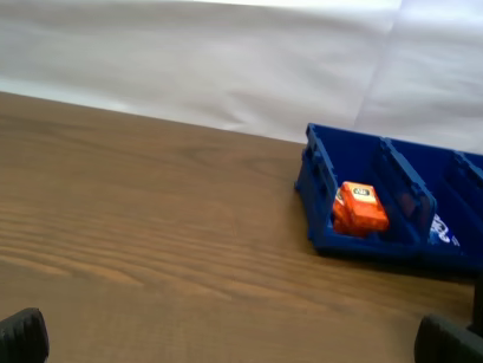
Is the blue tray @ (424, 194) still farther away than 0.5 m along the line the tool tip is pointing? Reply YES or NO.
NO
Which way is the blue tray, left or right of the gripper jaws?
right
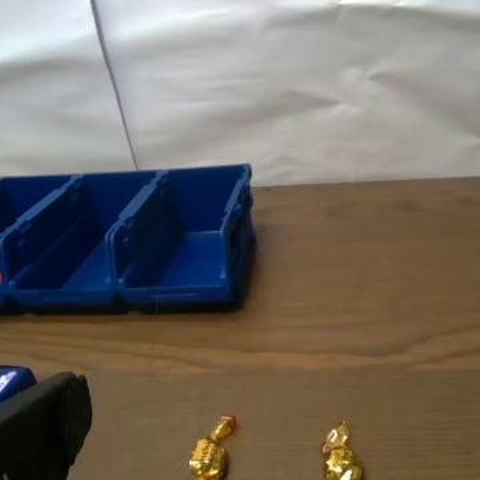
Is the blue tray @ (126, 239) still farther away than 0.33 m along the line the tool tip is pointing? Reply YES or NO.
NO
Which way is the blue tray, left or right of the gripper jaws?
left
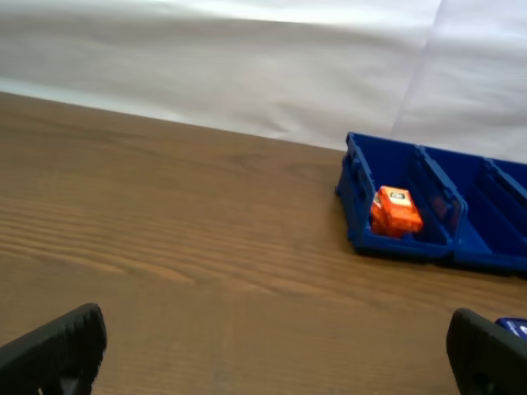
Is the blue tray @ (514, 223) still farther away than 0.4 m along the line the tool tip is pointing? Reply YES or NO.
NO
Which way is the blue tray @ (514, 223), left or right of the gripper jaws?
right
